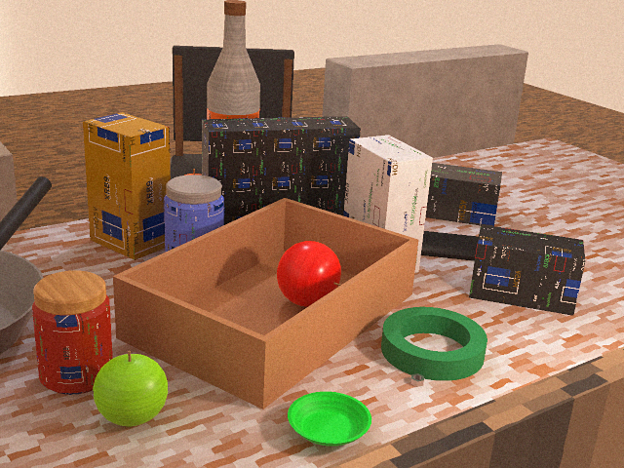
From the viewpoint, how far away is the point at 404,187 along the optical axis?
0.981 metres

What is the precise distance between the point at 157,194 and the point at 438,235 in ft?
1.306

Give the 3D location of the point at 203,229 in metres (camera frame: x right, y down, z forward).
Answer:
(-0.134, -0.005, 0.986)

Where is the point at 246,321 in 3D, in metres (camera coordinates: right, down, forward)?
(-0.074, 0.098, 0.904)

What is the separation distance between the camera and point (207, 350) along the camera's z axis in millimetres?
782

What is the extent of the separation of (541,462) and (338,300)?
43.4 cm

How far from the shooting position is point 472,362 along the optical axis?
2.711 ft

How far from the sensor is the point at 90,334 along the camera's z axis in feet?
2.437

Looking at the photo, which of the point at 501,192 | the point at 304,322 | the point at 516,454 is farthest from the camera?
the point at 501,192

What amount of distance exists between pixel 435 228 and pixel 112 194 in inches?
18.43

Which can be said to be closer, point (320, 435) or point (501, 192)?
point (320, 435)

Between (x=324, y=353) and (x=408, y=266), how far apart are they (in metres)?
0.180

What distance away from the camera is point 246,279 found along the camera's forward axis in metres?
0.998

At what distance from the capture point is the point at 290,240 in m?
1.068

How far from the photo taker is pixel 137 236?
1026mm

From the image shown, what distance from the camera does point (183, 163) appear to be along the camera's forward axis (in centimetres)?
282.2

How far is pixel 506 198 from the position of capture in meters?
1.318

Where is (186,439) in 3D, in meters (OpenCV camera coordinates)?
(-0.112, 0.183, 0.716)

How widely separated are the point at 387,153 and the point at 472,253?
207mm

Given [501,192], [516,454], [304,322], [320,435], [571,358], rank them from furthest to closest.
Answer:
[501,192]
[571,358]
[304,322]
[320,435]
[516,454]

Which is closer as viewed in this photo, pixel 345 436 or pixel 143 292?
pixel 345 436

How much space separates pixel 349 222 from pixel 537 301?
248 mm

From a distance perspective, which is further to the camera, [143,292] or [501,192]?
[501,192]
